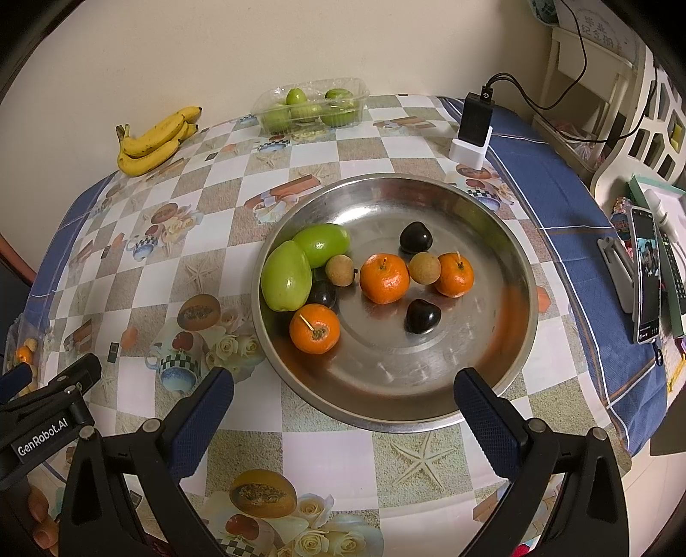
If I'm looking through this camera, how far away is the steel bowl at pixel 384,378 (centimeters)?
19 centimeters.

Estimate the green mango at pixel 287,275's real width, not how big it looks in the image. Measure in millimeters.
39 millimeters wide.

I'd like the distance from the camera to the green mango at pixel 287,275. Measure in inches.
Approximately 7 inches.

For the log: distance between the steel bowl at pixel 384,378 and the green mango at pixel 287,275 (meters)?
0.11 meters

